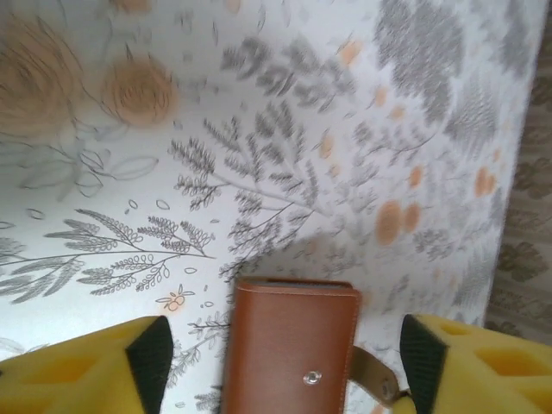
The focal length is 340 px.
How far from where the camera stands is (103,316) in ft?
0.47

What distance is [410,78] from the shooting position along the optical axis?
0.898ft

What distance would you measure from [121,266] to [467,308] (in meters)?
0.48

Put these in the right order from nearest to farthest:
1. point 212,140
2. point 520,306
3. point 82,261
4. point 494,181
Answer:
point 82,261 → point 212,140 → point 494,181 → point 520,306

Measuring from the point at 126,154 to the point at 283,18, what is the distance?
111 millimetres

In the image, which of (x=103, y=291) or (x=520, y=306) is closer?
(x=103, y=291)

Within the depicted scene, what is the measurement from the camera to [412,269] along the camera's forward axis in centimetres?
33.4

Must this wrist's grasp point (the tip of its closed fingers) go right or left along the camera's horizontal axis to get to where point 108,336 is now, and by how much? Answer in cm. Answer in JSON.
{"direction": "left", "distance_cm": 4.1}

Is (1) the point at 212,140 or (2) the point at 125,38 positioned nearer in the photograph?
(2) the point at 125,38

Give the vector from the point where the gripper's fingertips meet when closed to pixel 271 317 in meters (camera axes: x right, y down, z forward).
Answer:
(-0.006, 0.024, 0.084)

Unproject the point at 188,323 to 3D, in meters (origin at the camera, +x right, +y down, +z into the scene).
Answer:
(-0.047, 0.059, 0.172)

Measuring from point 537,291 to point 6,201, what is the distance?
677mm

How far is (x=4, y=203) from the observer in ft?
0.38

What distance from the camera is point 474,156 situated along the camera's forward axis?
1.300 feet

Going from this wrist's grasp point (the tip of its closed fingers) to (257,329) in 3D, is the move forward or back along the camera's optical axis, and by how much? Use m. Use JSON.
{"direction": "forward", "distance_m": 0.083}

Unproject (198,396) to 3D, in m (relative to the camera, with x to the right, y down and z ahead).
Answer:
(-0.044, 0.104, 0.184)

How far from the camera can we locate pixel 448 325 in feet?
0.27

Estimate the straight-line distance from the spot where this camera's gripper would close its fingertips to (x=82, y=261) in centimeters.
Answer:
9.1

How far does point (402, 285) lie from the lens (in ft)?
1.07

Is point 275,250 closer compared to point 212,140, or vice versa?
point 212,140

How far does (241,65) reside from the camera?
0.17 metres

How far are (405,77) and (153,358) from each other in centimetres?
26.9

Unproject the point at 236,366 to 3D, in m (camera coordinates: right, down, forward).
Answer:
(-0.023, 0.086, 0.181)

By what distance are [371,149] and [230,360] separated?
0.17m

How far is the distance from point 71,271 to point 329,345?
13.5 centimetres

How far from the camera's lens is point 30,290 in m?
0.12

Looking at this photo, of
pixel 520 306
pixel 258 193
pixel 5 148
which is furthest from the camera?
pixel 520 306
